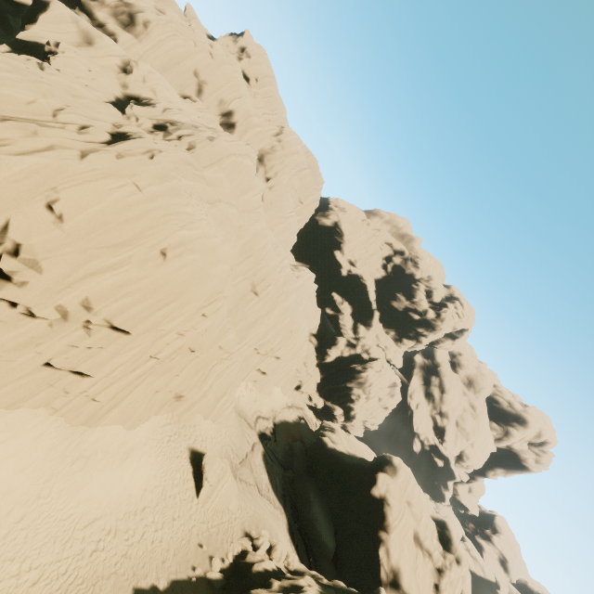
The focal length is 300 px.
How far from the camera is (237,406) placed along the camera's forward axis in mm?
31750

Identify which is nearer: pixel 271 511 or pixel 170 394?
pixel 170 394

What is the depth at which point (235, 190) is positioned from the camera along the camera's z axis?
24.4m

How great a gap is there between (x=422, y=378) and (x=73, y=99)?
77462 mm

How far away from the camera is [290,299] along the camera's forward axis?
34469 millimetres

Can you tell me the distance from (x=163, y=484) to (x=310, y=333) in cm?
3856

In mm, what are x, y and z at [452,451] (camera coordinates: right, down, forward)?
(33189, 32991, 63406)

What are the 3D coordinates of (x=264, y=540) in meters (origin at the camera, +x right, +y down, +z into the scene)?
(-2.27, 16.82, 20.50)

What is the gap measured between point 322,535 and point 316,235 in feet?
158

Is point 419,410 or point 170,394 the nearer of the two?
point 170,394

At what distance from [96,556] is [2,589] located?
11.7ft

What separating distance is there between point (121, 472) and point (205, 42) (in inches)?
1656

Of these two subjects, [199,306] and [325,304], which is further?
[325,304]

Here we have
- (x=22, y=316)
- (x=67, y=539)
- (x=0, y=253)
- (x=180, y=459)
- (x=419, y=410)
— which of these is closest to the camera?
(x=0, y=253)

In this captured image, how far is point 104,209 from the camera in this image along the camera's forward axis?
38.4 ft

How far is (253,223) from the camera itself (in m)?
27.5

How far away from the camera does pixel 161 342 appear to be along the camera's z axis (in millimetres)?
16062

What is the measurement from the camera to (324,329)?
5847 centimetres

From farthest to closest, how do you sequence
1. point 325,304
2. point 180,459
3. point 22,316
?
point 325,304 → point 180,459 → point 22,316

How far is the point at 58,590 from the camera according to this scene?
36.4 feet

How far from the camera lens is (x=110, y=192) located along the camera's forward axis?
11828 mm

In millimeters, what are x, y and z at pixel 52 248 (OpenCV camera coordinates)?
(-8717, -1737, 10586)

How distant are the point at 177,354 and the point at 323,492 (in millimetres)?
24819
